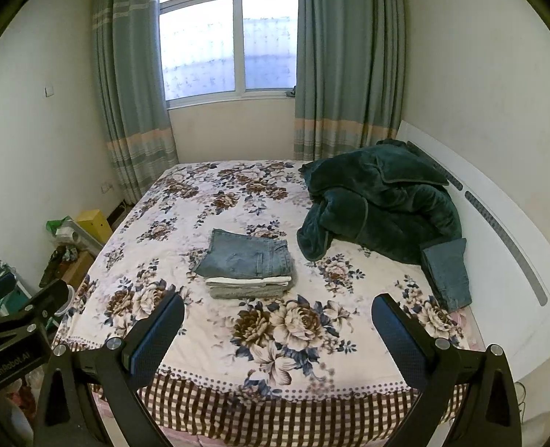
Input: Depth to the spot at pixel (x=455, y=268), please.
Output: It's roughly 75.6 cm from the lens.
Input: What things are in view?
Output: A bed with a floral sheet, folded clothes, a dark green blanket, curtains, a window and two gripper arms are in view.
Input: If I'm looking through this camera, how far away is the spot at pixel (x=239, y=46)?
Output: Depth: 146.2 cm.
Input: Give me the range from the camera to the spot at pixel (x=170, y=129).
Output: I'd say 178.0 cm.
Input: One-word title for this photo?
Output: Bedroom
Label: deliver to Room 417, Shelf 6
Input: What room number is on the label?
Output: Room 417
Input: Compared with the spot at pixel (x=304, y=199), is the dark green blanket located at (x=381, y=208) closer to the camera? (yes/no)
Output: Yes
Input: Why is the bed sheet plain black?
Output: It isn't; it's pale with a floral pattern.
